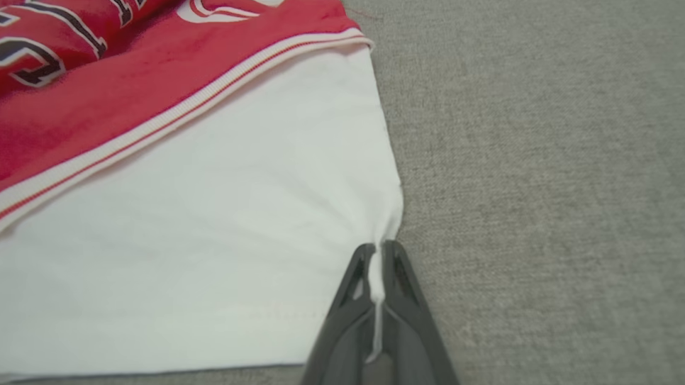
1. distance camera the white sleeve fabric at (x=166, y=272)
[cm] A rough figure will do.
10 centimeters
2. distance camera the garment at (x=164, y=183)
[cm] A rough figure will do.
11 centimeters
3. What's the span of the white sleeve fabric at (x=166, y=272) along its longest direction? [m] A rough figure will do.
0.12 meters
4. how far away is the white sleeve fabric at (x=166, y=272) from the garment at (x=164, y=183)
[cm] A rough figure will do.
3 centimeters
